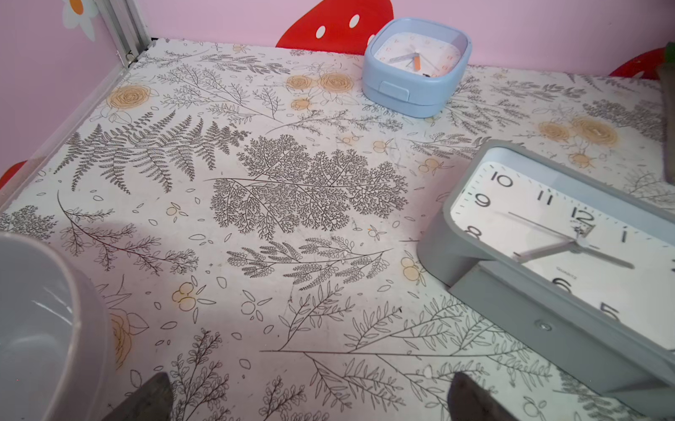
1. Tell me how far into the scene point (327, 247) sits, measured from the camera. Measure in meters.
0.187m
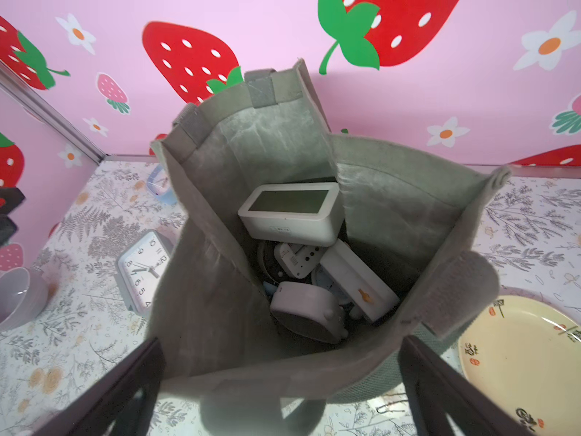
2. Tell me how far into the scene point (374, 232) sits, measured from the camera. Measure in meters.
0.256m
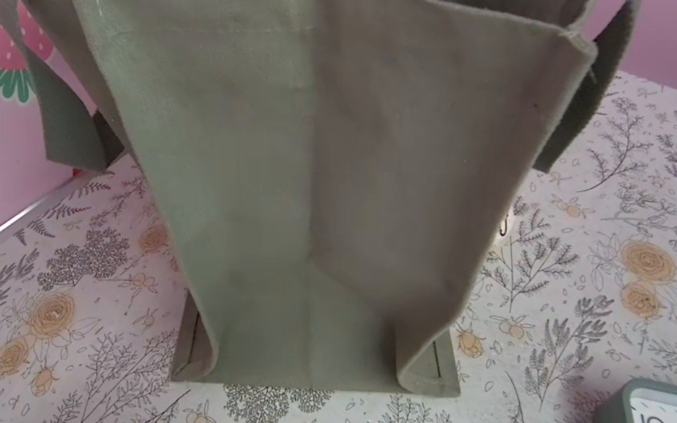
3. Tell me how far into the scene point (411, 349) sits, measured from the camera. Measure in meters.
0.348m
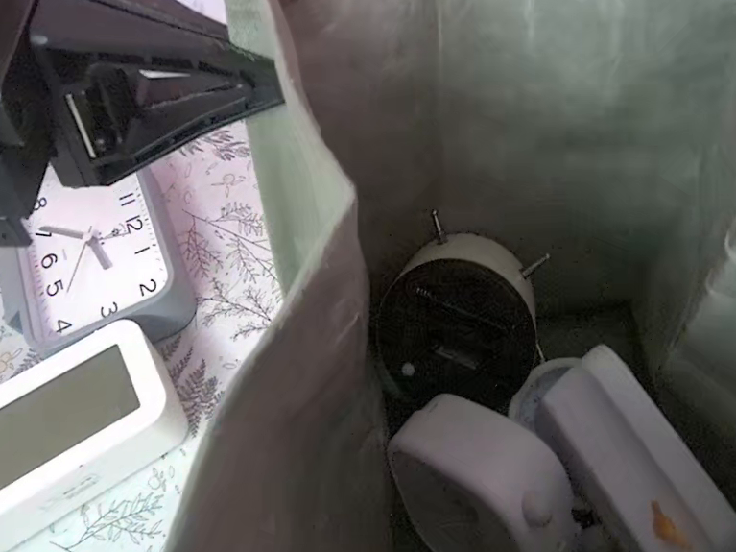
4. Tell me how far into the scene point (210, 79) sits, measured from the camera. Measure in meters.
0.225m
